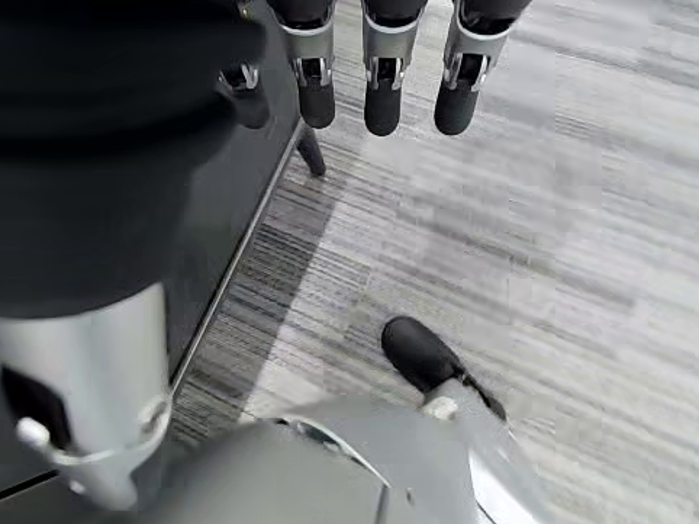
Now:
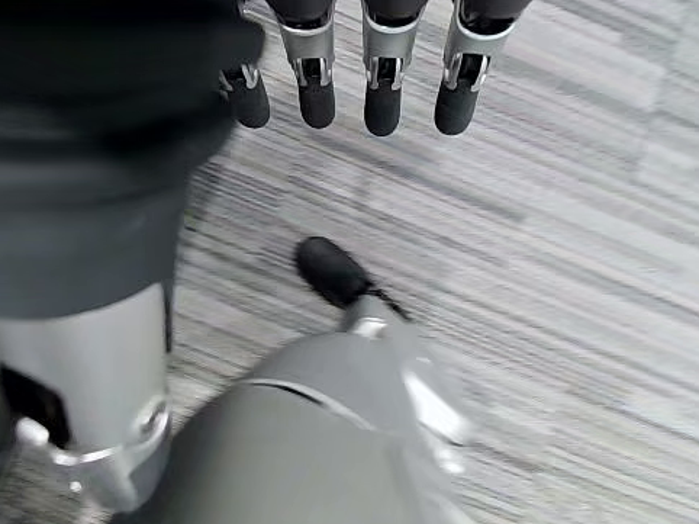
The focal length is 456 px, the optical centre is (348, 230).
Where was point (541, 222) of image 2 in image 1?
[655, 308]
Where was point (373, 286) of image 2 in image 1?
[463, 373]
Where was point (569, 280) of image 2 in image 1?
[693, 375]
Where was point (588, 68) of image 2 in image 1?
[698, 140]
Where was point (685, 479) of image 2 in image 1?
out of view
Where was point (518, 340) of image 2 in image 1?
[634, 443]
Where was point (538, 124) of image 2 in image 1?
[644, 200]
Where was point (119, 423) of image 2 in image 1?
on the gripper
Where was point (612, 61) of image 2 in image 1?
out of view
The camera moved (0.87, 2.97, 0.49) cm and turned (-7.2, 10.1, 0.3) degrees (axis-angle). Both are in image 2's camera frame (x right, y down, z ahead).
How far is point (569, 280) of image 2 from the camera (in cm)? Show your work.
In image 1: (693, 375)
Lens distortion: small
With the camera's turn undone = (693, 375) rotated by (7.2, -10.1, -0.3) degrees = (573, 301)
Disparity in y = 301 - 280 = 21 px
Pixels from centre = 301 - 230 = 71 px
Depth = (focal length * move down - pixels from centre * move ahead) / disparity = (456 * 2.97 - 71 * 0.49) / 21 = (1354.32 - 34.79) / 21 = 1319.53 / 21 = 62.8 cm
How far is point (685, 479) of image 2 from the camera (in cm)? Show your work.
In image 1: out of view, so can't triangulate
Estimated depth ≈ 61.2 cm
